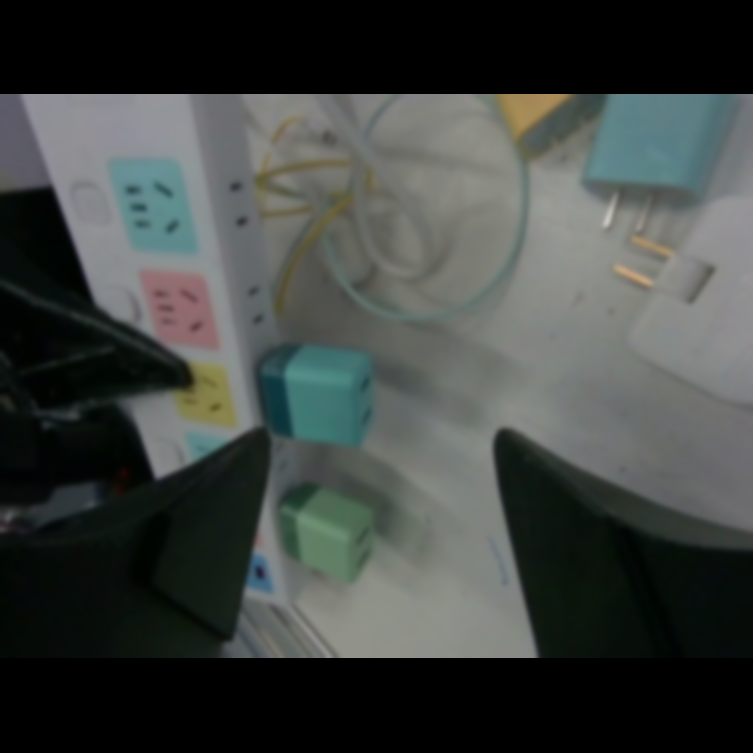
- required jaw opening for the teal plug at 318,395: 49 mm
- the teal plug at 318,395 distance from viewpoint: 193 mm
